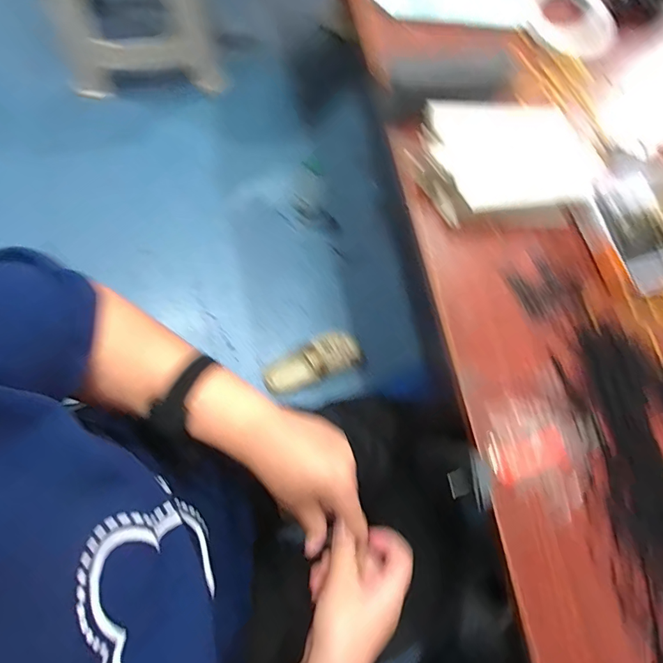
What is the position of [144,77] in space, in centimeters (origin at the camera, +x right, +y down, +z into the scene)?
(-51.6, -69.9, 120.7)

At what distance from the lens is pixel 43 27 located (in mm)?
1115

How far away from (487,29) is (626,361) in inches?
15.18

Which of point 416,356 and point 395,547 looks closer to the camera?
point 395,547

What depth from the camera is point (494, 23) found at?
1.594 feet

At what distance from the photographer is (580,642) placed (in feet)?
1.118

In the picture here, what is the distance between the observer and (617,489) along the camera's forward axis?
14.71 inches

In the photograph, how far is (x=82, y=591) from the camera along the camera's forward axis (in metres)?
0.217

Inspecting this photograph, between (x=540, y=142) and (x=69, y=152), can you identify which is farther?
(x=69, y=152)

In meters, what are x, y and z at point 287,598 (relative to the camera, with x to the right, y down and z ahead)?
(-0.052, 0.320, 0.525)

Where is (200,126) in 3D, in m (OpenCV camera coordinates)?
(-0.375, -0.588, 1.259)

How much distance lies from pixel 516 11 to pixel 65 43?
1.183m

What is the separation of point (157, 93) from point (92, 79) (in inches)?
6.90

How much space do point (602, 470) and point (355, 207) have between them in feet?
3.356

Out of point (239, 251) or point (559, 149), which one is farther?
point (239, 251)

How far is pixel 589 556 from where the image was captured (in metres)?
0.357

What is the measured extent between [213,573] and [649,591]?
1.211 feet

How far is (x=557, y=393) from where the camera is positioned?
386 mm

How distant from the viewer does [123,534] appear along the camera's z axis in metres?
0.245

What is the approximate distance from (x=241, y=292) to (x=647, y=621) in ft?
3.851

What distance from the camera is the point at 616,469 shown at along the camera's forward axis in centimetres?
37.6
